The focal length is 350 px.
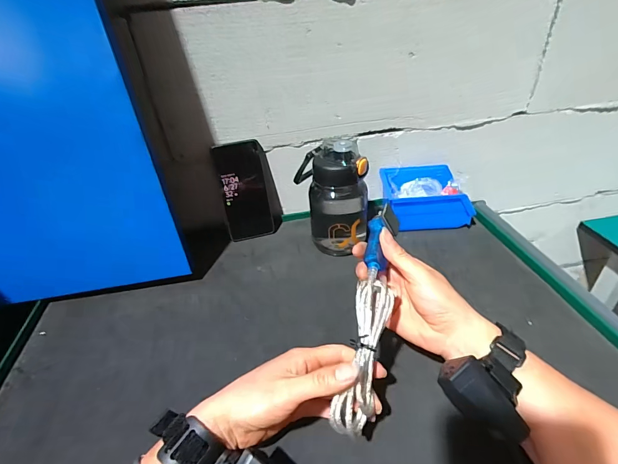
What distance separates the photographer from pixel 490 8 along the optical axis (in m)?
0.503

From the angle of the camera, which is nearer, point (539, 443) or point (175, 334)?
point (539, 443)

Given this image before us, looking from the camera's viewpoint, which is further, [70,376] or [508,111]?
[508,111]

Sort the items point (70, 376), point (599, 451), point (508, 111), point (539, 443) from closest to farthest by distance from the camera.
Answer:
point (599, 451)
point (539, 443)
point (70, 376)
point (508, 111)

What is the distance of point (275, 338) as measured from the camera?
0.435m

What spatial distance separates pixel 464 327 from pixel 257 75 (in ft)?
1.377

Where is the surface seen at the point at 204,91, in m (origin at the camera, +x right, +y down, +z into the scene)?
(-0.148, -0.198, 0.492)

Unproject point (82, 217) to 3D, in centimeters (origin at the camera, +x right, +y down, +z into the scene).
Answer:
(-47.1, -3.1, 72.4)

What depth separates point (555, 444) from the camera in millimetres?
270

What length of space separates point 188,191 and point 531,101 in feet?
1.953

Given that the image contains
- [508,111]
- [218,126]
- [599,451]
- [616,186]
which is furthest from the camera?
[616,186]

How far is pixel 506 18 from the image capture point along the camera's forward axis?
51.3cm

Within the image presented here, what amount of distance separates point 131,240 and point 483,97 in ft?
2.768

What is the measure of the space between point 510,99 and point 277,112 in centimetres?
39.2

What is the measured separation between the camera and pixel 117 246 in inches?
33.61

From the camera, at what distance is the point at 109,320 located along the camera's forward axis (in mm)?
475

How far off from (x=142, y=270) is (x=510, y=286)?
34.35 inches

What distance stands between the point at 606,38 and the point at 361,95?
41.7 centimetres

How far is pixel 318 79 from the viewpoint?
518 millimetres

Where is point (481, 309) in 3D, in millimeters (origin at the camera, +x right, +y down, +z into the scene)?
(217, 97, 438)

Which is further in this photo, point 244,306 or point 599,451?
point 244,306

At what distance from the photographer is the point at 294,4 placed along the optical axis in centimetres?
45.6

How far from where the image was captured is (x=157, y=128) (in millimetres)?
494
